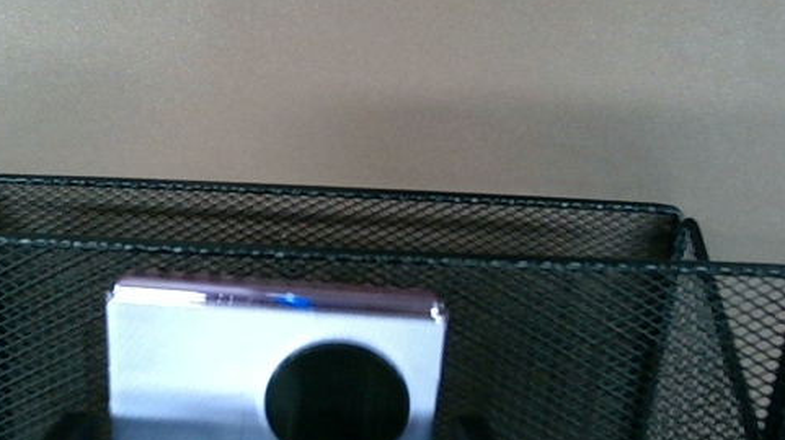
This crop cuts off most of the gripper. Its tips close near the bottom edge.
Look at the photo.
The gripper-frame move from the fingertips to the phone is zero centimetres left, two centimetres up and two centimetres back.
